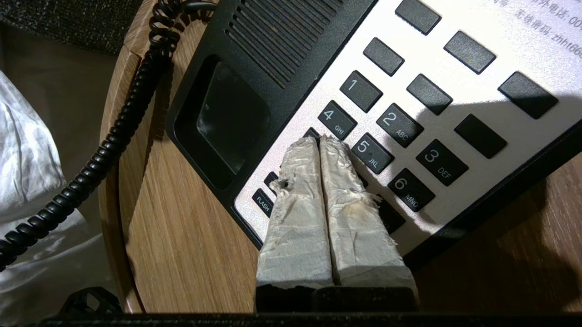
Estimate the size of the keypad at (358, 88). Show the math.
Actual size ≈ 1.5 cm
Edge pixels: (347, 79), (374, 103)
Apparent size = √((374 − 347)² + (103 − 79)²) = 36 px
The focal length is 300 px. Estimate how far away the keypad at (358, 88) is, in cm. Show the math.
Depth = focal length × actual size ÷ apparent size = 300 × 1.5 ÷ 36 = 12.5 cm
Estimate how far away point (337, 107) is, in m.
0.121
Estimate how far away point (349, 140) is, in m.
0.122
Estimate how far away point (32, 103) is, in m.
0.339
